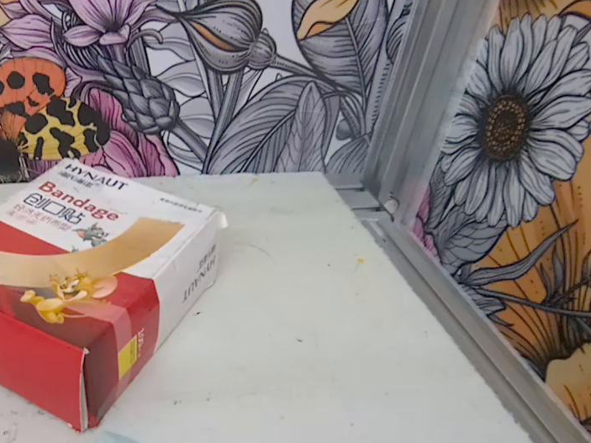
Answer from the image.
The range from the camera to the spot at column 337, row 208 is 435 mm.
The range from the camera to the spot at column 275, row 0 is 439 mm.
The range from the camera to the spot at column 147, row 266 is 262 mm.
